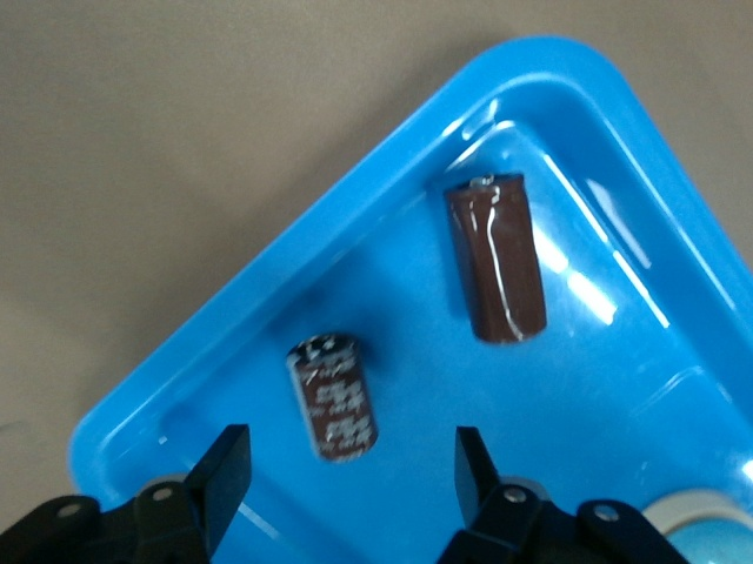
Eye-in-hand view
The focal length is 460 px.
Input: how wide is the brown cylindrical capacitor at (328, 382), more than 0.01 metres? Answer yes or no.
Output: yes
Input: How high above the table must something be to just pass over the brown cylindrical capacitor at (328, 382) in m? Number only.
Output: 0.030
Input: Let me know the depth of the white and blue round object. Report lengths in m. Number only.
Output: 0.216
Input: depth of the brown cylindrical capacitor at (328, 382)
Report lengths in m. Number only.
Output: 0.176
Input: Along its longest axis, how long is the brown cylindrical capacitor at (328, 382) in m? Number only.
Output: 0.051
